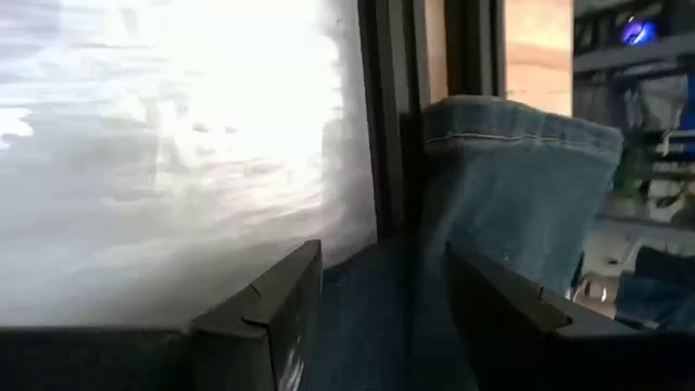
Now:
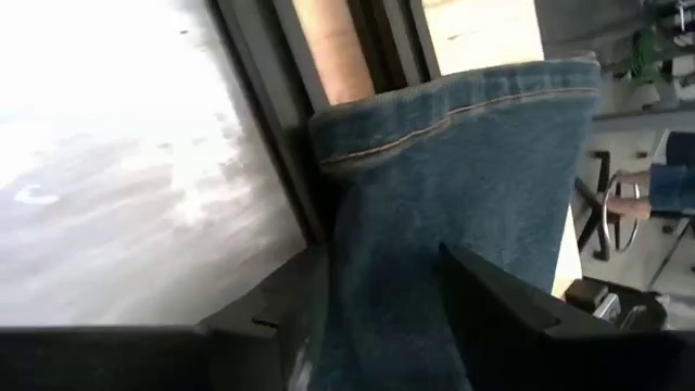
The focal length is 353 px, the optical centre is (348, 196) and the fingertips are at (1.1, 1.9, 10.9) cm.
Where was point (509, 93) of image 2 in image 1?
[560, 137]
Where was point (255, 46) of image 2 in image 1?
[395, 43]
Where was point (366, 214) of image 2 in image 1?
[454, 191]
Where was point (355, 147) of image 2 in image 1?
[466, 128]
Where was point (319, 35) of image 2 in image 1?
[432, 56]
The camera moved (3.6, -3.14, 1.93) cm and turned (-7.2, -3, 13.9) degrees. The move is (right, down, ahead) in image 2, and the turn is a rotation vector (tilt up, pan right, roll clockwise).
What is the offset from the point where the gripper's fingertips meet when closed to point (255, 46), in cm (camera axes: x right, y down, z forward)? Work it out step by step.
In image 1: (395, 43)
Lens distortion: small
Without the rotation = (395, 43) rotated by (7.2, 3, -13.9) degrees = (371, -24)
Disparity in x = 371 - 255 = 116 px
Pixels from centre = 371 - 348 = 23 px
Depth = (focal length * move right - pixels from centre * move ahead) / disparity = (353 * 3.6 - 23 * 1.93) / 116 = (1270.8 - 44.39) / 116 = 1226.41 / 116 = 10.6 cm
Right of the camera = (x - centre x) * depth / focal length = (255 - 348) * 10.6 / 353 = -2.8 cm
Down from the camera = (y - centre y) * depth / focal length = (46 - 196) * 10.6 / 353 = -4.5 cm
Offset = (right, down, depth) - fingertips = (-2.8, -4.5, 10.6) - (1.1, 1.9, 10.9) = (-3.9, -6.4, -0.3) cm
Between the fingers? no
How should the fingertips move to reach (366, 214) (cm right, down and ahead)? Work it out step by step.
In image 1: (454, 191)
Lens distortion: small
Without the rotation = (454, 191) rotated by (7.2, 3, -13.9) degrees = (466, 118)
Disparity in x = 466 - 366 = 100 px
Pixels from centre = 466 - 348 = 118 px
Depth = (focal length * move right - pixels from centre * move ahead) / disparity = (353 * 3.6 - 118 * 1.93) / 100 = (1270.8 - 227.74) / 100 = 1043.06 / 100 = 10.4 cm
Right of the camera = (x - centre x) * depth / focal length = (366 - 348) * 10.4 / 353 = 0.5 cm
Down from the camera = (y - centre y) * depth / focal length = (214 - 196) * 10.4 / 353 = 0.5 cm
Offset = (right, down, depth) - fingertips = (0.5, 0.5, 10.4) - (1.1, 1.9, 10.9) = (-0.6, -1.4, -0.5) cm
Between the fingers? maybe
